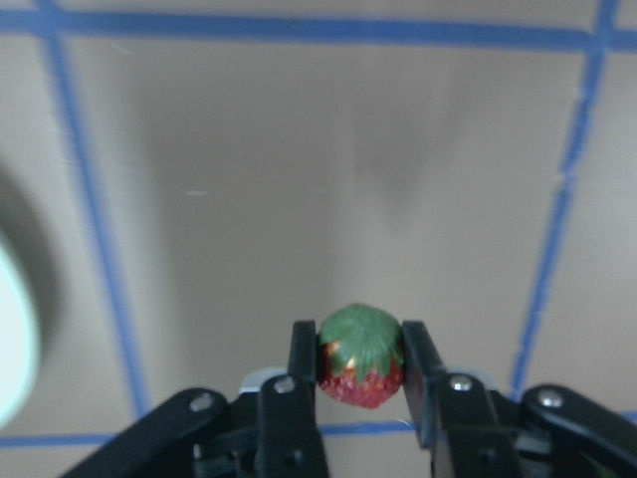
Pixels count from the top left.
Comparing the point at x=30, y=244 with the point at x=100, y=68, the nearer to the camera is the point at x=100, y=68.
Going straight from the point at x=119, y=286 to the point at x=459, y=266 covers 17 centimeters.
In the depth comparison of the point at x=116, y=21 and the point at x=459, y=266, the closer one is the point at x=116, y=21.
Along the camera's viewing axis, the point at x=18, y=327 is 23 centimeters out.
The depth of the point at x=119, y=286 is 23 centimeters.
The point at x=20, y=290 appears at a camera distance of 23 centimeters.
